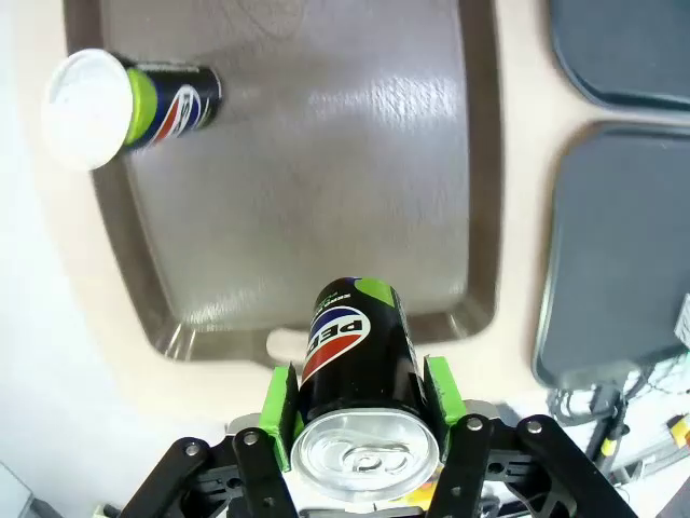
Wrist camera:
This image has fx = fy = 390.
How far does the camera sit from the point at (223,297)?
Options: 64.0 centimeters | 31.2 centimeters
31.2 centimeters
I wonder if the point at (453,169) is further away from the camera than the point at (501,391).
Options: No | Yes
No
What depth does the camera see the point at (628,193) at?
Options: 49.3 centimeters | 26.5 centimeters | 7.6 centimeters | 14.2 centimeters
26.5 centimeters
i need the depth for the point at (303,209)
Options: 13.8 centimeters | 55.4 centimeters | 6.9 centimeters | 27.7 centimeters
27.7 centimeters
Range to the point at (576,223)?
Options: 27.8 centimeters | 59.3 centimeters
27.8 centimeters
